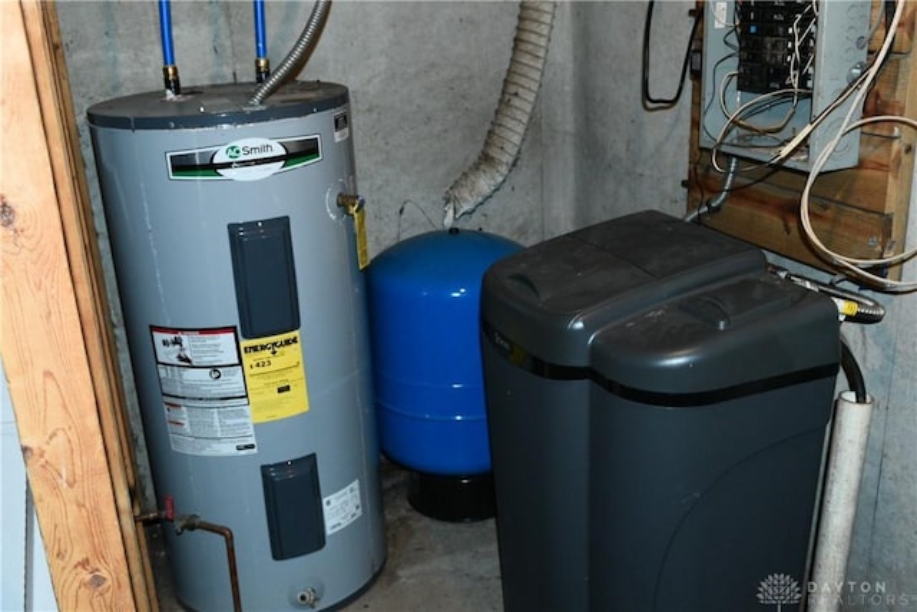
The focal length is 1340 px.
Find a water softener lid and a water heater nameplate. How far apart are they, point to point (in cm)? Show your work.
Water softener lid: pixel (602, 280), depth ≈ 248.3 cm
Water heater nameplate: pixel (244, 159), depth ≈ 267.8 cm
Difference in the image plane ≈ 73.5 cm
Depth difference = 267.8 - 248.3 = 19.5 cm
Total distance = √(difference in the image plane² + depth difference²) = √(73.5² + 19.5²) = 76.0 cm
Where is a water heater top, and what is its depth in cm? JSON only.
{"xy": [215, 106], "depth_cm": 272.1}
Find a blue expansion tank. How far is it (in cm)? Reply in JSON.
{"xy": [433, 366], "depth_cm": 317.8}
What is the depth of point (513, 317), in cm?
250.1
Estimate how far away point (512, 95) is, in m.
3.44
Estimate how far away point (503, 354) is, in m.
2.56
